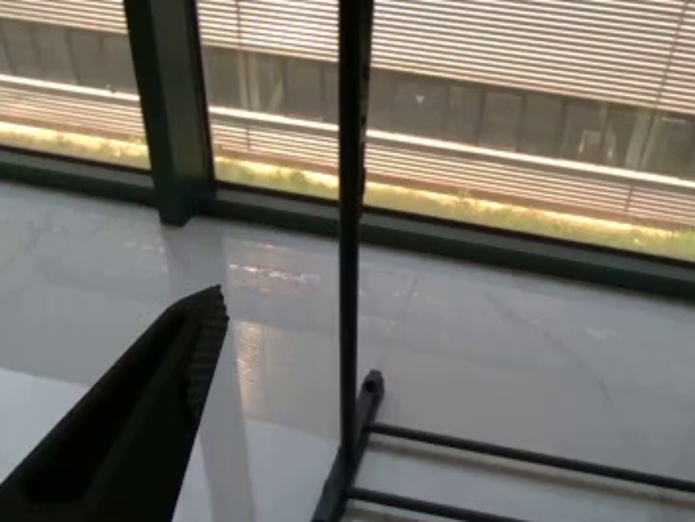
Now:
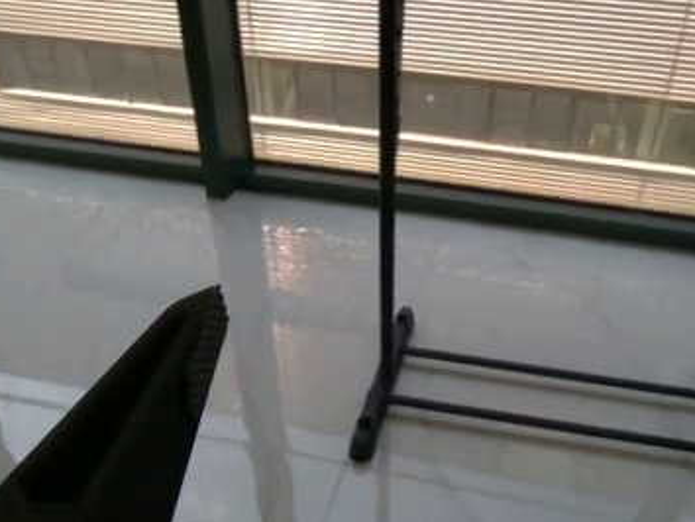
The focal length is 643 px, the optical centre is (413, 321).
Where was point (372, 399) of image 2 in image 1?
[328, 493]
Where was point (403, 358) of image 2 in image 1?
[368, 436]
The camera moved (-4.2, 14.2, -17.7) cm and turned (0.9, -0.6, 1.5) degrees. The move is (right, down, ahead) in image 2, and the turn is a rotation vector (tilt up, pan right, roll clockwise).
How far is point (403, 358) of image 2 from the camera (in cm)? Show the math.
Same point in image 1: (368, 436)
Lens distortion: small
With the camera's turn undone = (368, 436) rotated by (-0.9, 0.6, -1.5) degrees = (378, 447)
Shift in y = 447 - 358 = 89 px
Pixels from centre = 447 - 321 = 126 px
Depth = (focal length * move down - pixels from centre * move ahead) / shift = (643 * 14.2 - 126 * (-17.7)) / 89 = (9130.6 - (-2230.2)) / 89 = 11360.8 / 89 = 127.6 cm
